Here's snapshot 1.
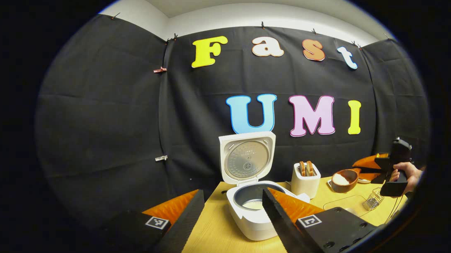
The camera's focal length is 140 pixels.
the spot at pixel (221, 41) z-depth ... 84.5 centimetres
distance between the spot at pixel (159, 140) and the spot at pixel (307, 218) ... 97.5 centimetres
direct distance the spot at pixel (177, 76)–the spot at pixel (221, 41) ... 47.4 centimetres
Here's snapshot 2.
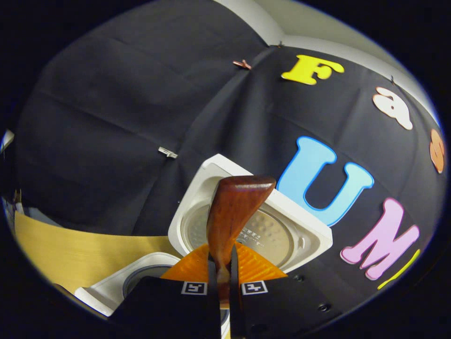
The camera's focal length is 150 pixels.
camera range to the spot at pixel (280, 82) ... 58.0 centimetres
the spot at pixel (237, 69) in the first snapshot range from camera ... 84.4 centimetres
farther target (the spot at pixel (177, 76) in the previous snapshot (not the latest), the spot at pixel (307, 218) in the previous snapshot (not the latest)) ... The spot at pixel (177, 76) in the previous snapshot (not the latest)
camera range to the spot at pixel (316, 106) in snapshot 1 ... 73.0 centimetres
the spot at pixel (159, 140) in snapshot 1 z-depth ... 87.4 centimetres
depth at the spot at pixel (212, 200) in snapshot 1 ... 61.8 centimetres
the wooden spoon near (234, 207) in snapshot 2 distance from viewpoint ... 8.2 centimetres
